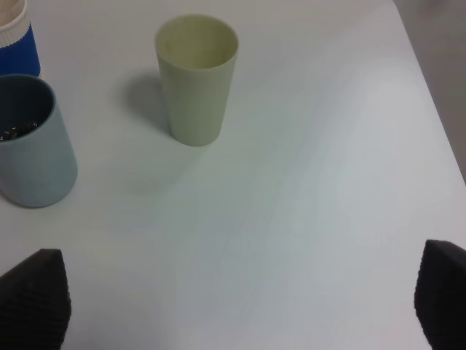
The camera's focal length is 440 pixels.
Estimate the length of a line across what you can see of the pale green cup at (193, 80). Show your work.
Real size ≈ 6.3 cm
Endpoints: (162, 86), (232, 73)
Size in pixels = √((232 − 162)² + (86 − 73)²) = 71 px
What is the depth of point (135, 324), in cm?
33.3
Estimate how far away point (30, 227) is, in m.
0.375
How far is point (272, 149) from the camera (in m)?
0.449
